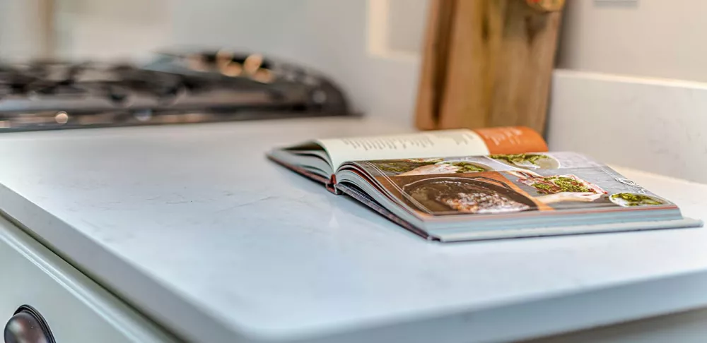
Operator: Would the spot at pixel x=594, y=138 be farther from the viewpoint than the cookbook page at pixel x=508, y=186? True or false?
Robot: true
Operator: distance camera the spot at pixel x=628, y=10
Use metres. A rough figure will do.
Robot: around 1.4 m
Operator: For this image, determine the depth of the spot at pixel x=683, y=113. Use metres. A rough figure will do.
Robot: around 1.3 m
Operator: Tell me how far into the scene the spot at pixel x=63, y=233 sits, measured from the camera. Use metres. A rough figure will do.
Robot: around 1.0 m
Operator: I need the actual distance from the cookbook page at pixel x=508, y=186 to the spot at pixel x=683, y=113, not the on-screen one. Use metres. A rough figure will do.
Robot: around 0.3 m
